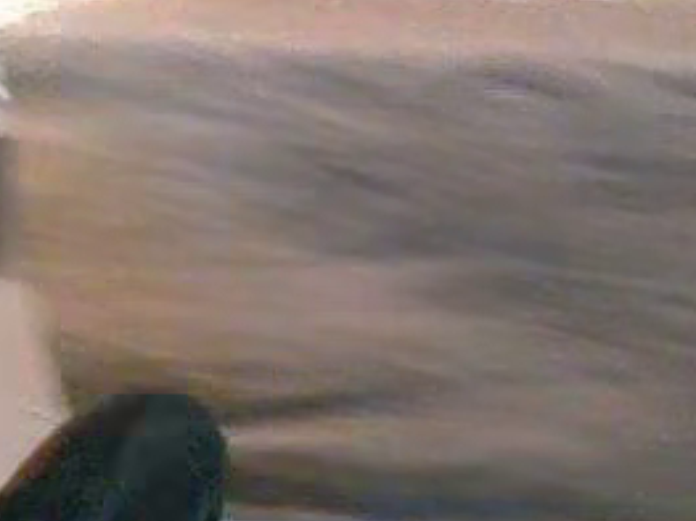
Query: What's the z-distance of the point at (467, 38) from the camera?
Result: 15.1 inches
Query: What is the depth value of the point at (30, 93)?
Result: 14.8 inches
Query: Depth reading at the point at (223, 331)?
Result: 15.4 inches
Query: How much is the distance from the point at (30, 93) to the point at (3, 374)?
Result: 4.6 inches
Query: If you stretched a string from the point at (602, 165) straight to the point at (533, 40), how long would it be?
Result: 2.3 inches
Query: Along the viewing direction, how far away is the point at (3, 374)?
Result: 17.1 inches
